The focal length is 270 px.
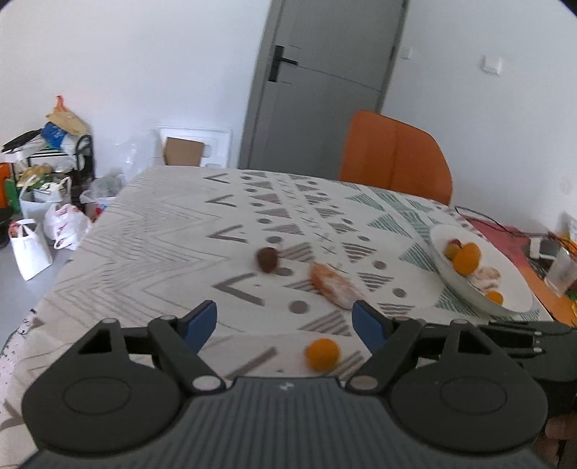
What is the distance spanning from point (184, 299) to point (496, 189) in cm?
117.7

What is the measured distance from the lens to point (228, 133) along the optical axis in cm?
152.8

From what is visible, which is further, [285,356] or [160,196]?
[160,196]

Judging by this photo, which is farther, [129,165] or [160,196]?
[129,165]

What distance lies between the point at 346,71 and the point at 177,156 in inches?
46.84

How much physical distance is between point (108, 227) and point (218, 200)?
15.9 centimetres

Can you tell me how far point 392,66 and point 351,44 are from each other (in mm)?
334

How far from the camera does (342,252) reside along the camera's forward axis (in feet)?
1.056

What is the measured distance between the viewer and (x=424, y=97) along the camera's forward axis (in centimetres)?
122.2

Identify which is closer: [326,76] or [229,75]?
[229,75]

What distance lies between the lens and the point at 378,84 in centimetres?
152.2

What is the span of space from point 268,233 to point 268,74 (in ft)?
4.738

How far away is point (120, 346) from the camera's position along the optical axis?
6.9cm

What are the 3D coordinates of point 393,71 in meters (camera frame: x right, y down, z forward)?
(0.726, -1.158, 1.454)

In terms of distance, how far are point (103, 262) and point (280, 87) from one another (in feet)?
5.093

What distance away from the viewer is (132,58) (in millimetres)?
1109

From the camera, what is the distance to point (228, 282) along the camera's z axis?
0.240m

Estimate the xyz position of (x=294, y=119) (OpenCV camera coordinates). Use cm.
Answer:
(5.2, -76.9, 157.3)

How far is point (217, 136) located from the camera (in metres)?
1.522

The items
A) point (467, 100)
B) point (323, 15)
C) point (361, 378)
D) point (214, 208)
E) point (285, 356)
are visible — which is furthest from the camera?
point (323, 15)

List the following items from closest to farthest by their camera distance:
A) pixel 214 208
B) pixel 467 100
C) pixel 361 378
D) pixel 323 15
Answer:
pixel 361 378, pixel 214 208, pixel 467 100, pixel 323 15

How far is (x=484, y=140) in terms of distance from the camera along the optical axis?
87.9cm

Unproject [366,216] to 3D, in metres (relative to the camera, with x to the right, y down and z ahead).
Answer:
(0.131, -0.041, 0.426)
